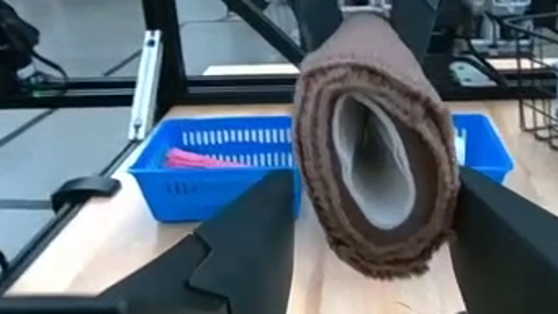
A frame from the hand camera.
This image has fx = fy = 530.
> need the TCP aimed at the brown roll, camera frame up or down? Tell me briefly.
Shift up.
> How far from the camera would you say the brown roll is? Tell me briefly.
93mm or so.
